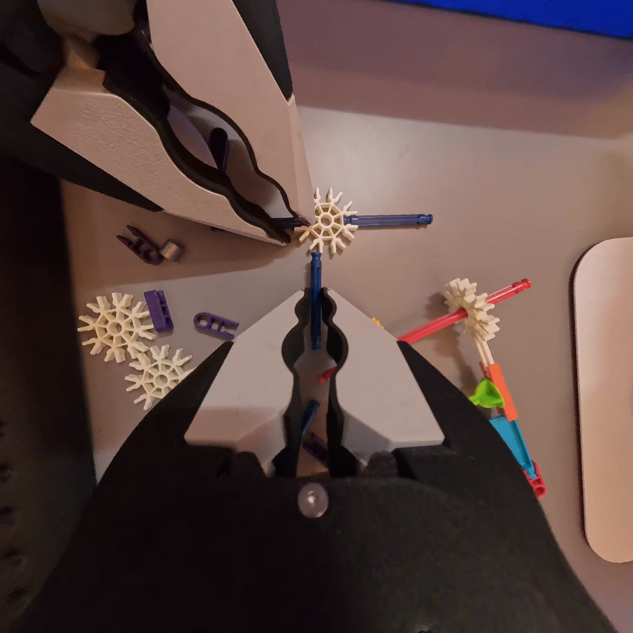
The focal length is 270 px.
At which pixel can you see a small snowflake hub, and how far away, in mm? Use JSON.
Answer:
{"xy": [325, 221], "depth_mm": 159}

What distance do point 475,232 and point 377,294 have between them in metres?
0.075

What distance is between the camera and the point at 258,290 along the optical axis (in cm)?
15.7

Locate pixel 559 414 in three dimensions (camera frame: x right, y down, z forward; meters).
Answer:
(0.166, 0.067, 0.182)

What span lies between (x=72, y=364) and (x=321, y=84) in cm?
21.0

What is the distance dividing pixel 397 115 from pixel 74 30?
0.151 metres

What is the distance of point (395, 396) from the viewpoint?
0.245 ft

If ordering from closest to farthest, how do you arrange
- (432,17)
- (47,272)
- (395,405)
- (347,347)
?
(395,405), (347,347), (47,272), (432,17)

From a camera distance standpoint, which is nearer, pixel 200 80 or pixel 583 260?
pixel 200 80

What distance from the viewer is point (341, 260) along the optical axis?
162 mm

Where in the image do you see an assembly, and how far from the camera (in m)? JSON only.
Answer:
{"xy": [479, 315], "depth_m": 0.141}

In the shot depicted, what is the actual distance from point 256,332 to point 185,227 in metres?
0.093

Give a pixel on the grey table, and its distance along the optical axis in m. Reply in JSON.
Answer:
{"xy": [428, 164], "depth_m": 0.164}

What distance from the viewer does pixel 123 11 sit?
7.0 centimetres

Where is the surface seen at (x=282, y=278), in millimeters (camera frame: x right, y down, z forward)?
(-20, -23, 159)

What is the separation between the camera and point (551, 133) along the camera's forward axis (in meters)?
0.171

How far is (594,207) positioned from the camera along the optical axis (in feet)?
0.579

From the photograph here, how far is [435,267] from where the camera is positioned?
0.551 feet

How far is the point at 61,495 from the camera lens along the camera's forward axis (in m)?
0.137

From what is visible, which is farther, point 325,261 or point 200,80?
point 325,261
